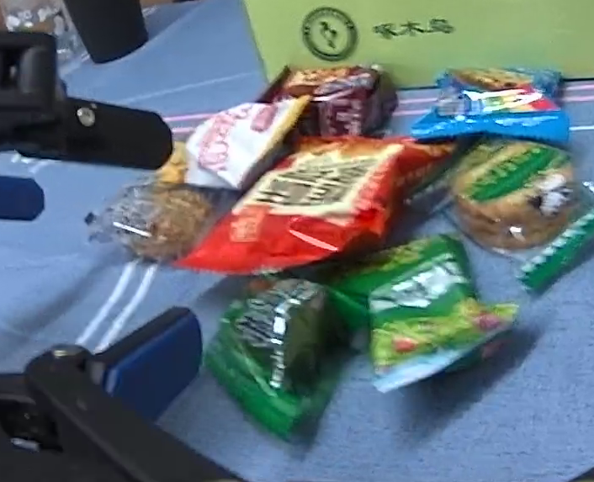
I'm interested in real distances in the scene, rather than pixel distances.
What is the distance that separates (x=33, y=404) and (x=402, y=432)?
0.13 meters

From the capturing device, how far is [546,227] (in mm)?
217

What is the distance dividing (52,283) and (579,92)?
296 millimetres

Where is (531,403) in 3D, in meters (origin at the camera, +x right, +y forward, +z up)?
(0.069, 0.178, -0.051)

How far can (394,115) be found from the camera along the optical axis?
0.34 m

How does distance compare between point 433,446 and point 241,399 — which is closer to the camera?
point 433,446

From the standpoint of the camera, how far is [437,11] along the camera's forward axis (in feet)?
1.06

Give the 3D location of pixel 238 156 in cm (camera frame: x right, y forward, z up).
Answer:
(-2.8, 30.0, 4.0)

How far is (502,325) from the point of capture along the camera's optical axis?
7.18 inches

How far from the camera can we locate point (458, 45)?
0.33m

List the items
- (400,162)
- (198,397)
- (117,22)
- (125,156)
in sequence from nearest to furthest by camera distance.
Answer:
1. (125,156)
2. (198,397)
3. (400,162)
4. (117,22)

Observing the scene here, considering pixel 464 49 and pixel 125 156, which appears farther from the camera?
pixel 464 49

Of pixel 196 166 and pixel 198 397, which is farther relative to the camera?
pixel 196 166

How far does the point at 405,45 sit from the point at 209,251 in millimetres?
181

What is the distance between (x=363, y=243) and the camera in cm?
22.2

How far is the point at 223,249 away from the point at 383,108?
141 mm

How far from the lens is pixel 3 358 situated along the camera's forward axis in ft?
0.88

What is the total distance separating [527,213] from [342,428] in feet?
0.34

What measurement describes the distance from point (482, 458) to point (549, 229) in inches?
3.63

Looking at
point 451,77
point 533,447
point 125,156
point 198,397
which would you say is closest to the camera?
point 533,447

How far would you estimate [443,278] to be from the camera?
195 mm

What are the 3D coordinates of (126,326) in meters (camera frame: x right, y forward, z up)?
(-0.074, 0.263, -0.038)

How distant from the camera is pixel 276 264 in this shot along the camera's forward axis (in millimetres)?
223
